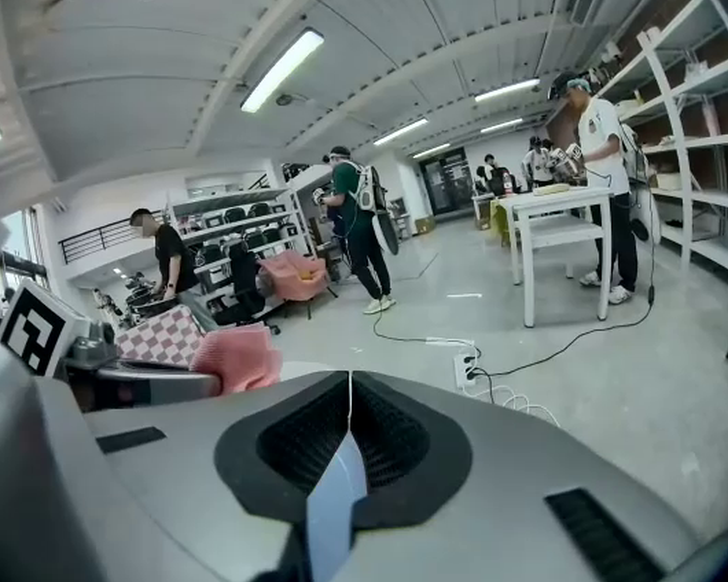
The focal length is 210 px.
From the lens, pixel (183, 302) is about 143 cm away.
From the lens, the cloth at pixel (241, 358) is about 18 cm away.
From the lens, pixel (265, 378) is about 18 cm away.
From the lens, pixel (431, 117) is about 358 cm away.
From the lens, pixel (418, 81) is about 229 cm away.
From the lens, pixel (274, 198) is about 330 cm away.
